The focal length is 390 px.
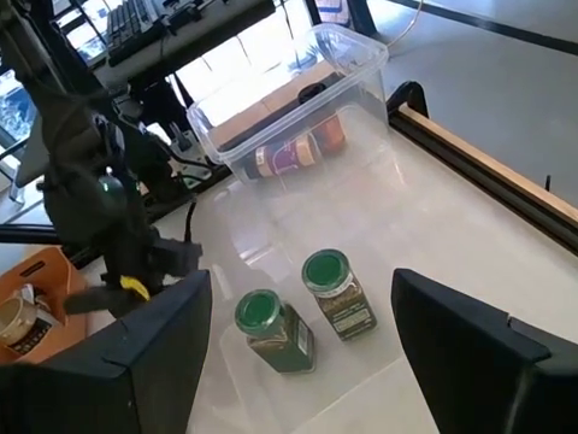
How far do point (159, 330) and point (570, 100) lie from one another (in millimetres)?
1998

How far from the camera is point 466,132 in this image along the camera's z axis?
5.659 ft

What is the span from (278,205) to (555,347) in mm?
538

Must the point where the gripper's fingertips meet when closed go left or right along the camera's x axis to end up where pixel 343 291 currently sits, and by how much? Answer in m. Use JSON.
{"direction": "right", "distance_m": 0.043}

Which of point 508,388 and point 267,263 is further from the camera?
point 267,263

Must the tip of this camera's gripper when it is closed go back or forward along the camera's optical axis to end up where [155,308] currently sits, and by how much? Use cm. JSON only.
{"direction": "back", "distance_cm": 3.0}

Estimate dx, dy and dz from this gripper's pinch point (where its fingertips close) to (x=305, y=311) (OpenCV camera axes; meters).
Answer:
(0.013, 0.092, 0.352)

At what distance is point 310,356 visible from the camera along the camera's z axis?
397mm

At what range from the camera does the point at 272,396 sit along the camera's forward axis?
1.343 feet

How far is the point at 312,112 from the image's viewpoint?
471mm

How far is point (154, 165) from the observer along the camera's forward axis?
64.0 cm

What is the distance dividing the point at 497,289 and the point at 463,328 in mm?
370

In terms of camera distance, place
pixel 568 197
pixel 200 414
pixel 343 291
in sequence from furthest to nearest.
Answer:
pixel 568 197 → pixel 200 414 → pixel 343 291

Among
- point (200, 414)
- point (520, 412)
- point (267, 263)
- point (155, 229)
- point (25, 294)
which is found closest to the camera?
point (520, 412)

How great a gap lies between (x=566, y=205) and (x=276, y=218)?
13.72 inches

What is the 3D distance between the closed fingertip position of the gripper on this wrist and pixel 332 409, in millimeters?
320

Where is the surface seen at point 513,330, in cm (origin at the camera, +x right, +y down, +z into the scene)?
(4.0, 2.0, 7.1)

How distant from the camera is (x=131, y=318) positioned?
74 mm

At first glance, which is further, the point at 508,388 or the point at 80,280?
the point at 80,280

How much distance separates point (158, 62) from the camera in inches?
33.41

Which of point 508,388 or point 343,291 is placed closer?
point 508,388

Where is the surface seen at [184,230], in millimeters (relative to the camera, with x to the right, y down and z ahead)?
(-173, 23, 645)

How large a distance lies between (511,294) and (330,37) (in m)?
0.424

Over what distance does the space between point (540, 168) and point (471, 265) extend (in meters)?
1.291

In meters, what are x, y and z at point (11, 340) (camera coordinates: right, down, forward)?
(-0.350, 0.156, 0.474)

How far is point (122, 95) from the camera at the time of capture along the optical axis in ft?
2.868

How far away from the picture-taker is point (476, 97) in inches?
72.74
